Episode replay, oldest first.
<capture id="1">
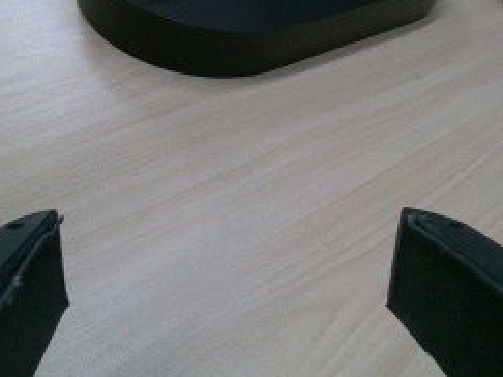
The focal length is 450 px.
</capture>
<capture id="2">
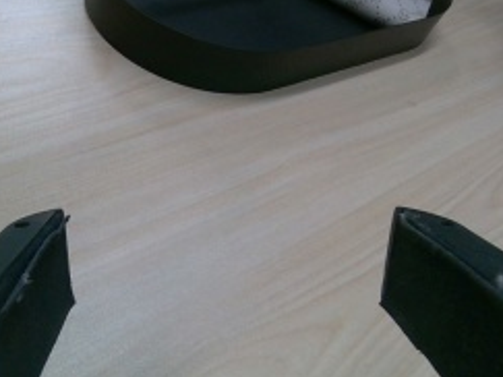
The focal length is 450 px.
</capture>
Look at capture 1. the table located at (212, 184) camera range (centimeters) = 20
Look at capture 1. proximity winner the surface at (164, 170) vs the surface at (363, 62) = surface at (164, 170)
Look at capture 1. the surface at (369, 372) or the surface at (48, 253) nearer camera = surface at (48, 253)
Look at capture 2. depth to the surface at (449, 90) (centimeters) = 34
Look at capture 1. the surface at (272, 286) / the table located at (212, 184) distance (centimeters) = 5
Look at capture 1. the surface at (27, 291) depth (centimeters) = 7
